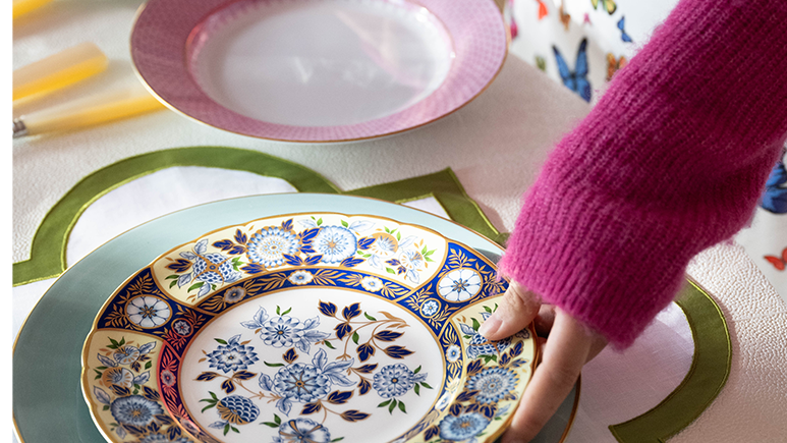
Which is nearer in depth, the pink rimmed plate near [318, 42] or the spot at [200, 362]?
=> the spot at [200, 362]
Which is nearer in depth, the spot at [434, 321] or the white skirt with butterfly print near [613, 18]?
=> the spot at [434, 321]
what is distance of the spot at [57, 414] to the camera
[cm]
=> about 80.2 centimeters
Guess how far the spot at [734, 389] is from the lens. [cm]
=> about 85.9 centimeters
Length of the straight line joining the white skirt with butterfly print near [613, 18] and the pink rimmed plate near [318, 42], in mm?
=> about 233 millimeters
